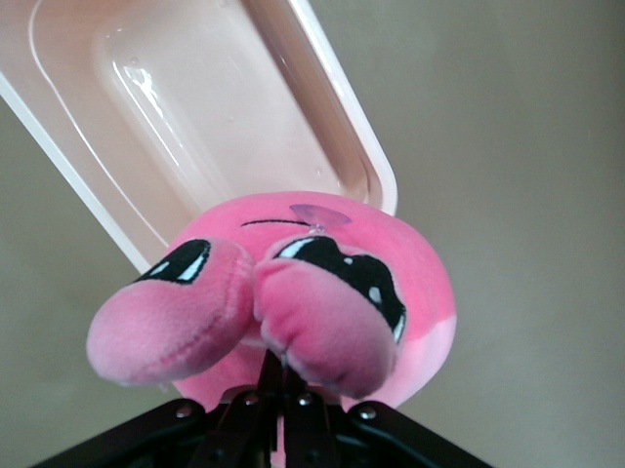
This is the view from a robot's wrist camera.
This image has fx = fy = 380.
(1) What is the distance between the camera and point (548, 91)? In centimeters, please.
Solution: 43.3
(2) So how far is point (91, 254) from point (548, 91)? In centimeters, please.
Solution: 59.0
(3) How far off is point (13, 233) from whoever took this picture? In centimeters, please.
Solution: 46.6
